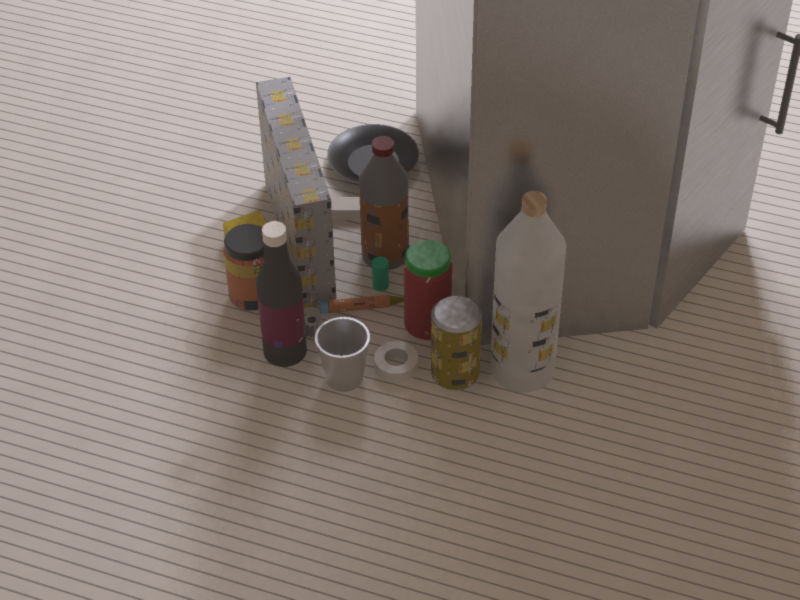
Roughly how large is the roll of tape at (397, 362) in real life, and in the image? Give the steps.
True size: about 5.8 cm
Opposite edges: (374, 362), (417, 362)
Size in pixels = 417 - 374 = 43 px
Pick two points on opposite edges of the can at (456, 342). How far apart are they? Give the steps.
True size: about 6.4 cm
Opposite edges: (431, 342), (480, 342)
Size in pixels = 480 - 431 = 49 px
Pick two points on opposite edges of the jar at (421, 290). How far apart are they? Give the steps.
True size: about 6.3 cm
Opposite edges: (404, 290), (451, 290)
Size in pixels = 451 - 404 = 47 px
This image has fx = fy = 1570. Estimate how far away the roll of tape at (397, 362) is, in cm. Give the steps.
Depth = focal length * true size / size in pixels = 1570 * 5.8 / 43 = 211.8 cm
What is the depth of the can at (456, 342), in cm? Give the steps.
Depth = focal length * true size / size in pixels = 1570 * 6.4 / 49 = 205.1 cm
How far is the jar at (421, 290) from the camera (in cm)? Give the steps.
Depth = focal length * true size / size in pixels = 1570 * 6.3 / 47 = 210.4 cm
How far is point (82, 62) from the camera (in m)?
2.606
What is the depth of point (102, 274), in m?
2.262
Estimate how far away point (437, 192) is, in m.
2.304
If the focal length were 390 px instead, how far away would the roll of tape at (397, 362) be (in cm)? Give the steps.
Depth = focal length * true size / size in pixels = 390 * 5.8 / 43 = 52.6 cm
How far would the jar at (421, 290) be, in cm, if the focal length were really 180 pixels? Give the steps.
Depth = focal length * true size / size in pixels = 180 * 6.3 / 47 = 24.1 cm
